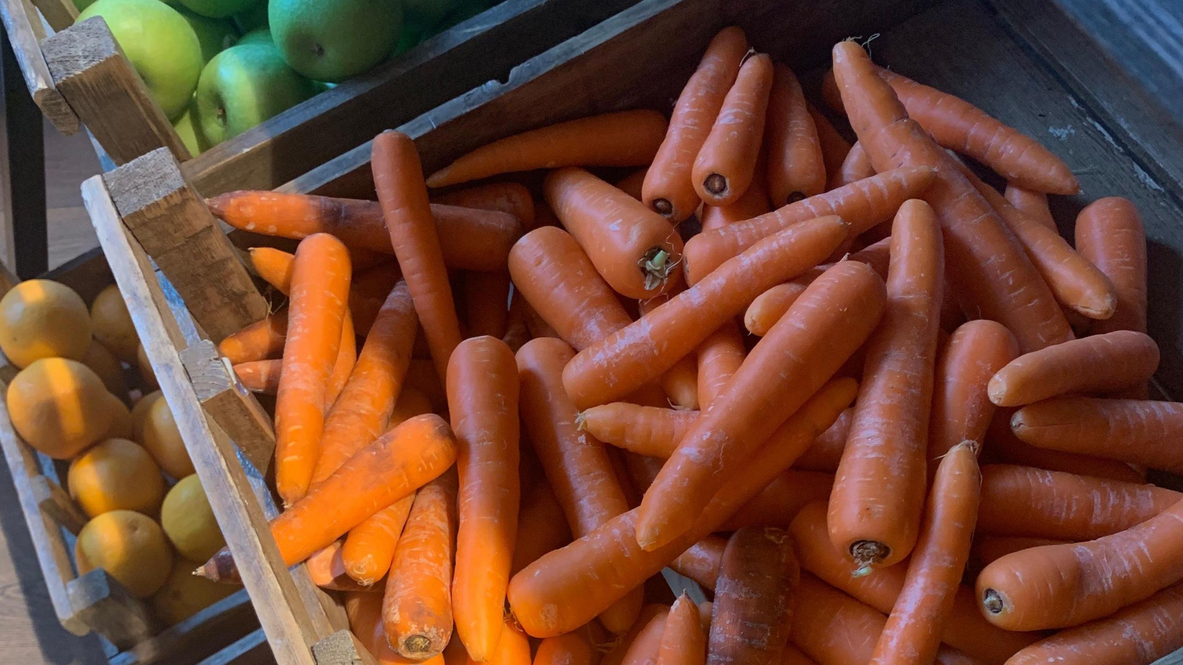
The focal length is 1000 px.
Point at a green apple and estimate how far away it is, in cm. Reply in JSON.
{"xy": [246, 90], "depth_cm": 63.5}
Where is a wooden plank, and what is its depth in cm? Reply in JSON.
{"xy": [186, 243], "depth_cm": 52.8}
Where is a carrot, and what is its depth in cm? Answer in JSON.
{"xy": [893, 405], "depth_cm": 45.1}
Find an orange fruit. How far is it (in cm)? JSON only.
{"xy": [59, 406], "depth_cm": 68.1}
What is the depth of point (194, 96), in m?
0.689
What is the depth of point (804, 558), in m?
0.470
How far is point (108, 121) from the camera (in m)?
0.574
